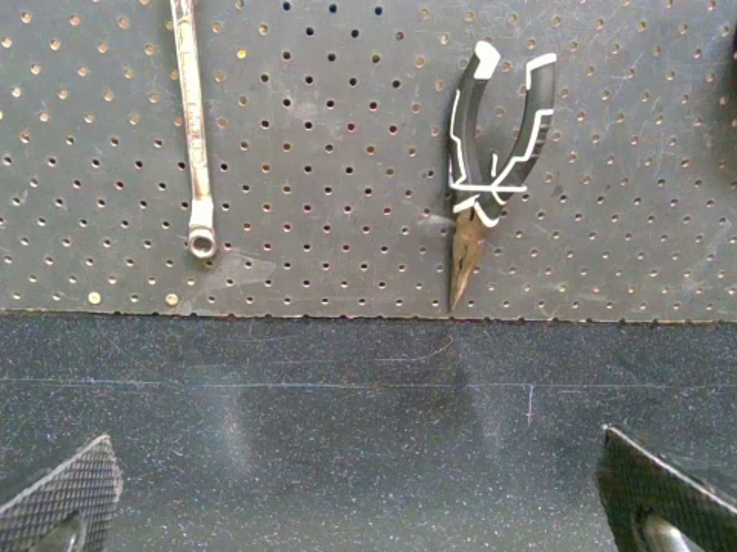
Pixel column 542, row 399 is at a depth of 0.31 m.
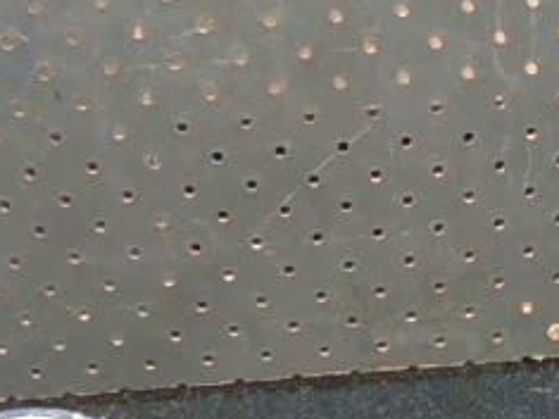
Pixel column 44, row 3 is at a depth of 0.30 m.
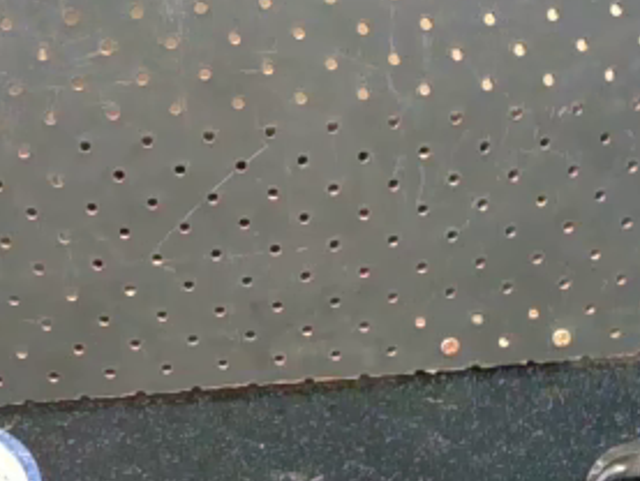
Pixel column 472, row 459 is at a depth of 0.32 m.
